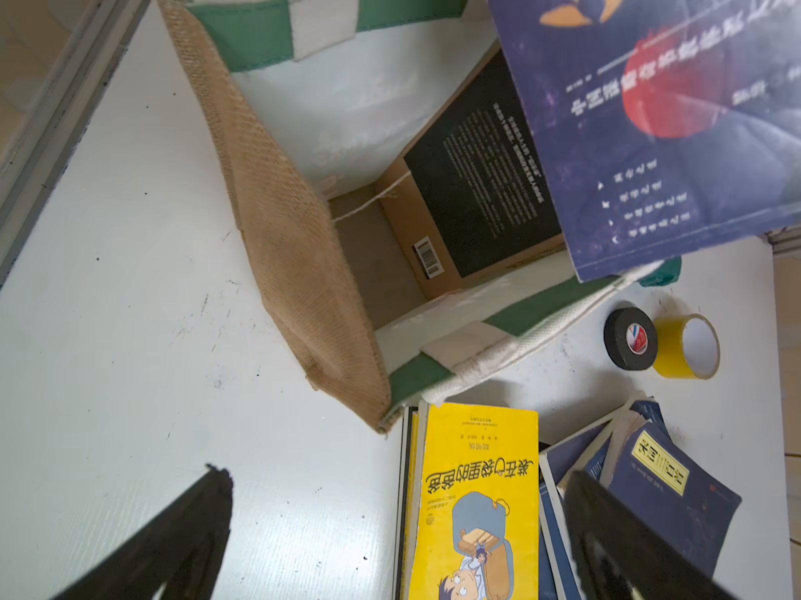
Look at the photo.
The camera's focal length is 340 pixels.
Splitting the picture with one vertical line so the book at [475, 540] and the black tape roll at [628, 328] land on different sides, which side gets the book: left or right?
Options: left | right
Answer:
left
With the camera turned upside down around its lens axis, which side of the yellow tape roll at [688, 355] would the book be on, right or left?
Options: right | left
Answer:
right
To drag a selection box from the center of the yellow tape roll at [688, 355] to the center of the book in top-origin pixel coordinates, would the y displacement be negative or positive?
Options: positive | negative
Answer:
positive
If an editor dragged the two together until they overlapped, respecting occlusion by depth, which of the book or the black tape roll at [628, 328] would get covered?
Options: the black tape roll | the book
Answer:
the black tape roll
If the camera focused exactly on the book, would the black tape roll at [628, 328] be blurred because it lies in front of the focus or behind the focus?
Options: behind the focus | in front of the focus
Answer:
behind the focus
